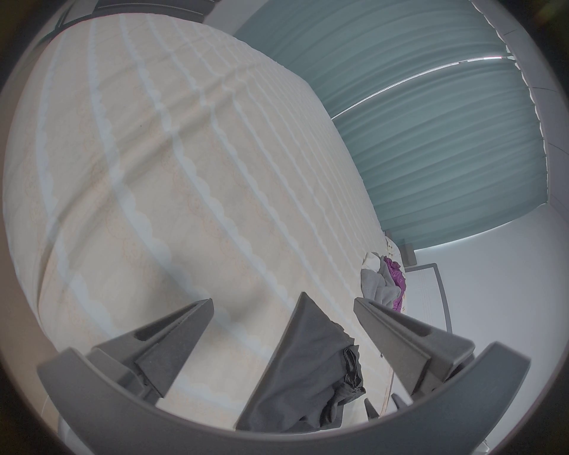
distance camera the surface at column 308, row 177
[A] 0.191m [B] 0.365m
B
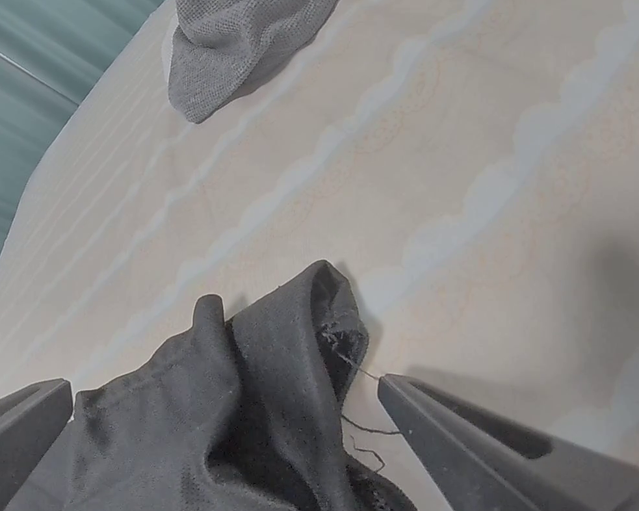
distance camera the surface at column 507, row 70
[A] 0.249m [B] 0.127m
B
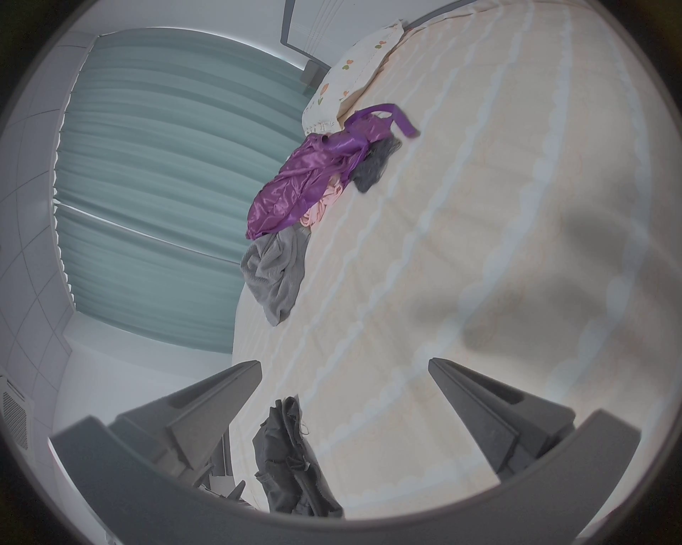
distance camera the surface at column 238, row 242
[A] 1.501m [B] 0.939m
A
